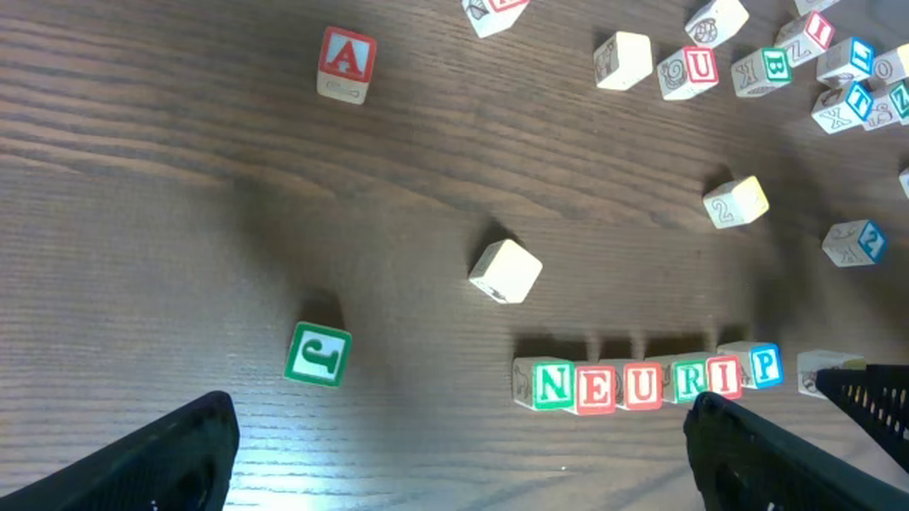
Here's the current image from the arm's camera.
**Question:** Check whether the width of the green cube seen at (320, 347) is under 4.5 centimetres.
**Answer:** Yes.

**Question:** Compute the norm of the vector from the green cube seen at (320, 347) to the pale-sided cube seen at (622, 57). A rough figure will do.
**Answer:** Roughly 29 centimetres.

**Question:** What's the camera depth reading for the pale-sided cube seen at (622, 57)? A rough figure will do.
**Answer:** About 33 centimetres from the camera.

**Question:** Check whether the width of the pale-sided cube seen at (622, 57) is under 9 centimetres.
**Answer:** Yes.

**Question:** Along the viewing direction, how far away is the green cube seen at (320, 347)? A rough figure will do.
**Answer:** Looks like 25 centimetres.

